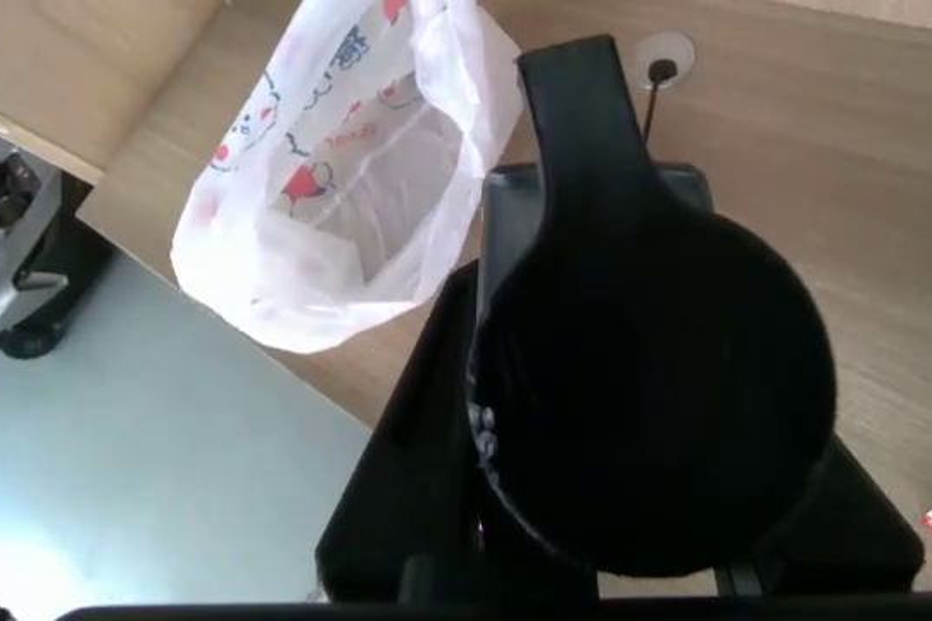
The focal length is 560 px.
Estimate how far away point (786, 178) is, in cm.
42.1
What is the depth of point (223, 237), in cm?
43.8
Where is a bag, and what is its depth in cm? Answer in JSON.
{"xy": [328, 213], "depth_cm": 54.3}
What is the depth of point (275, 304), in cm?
43.3
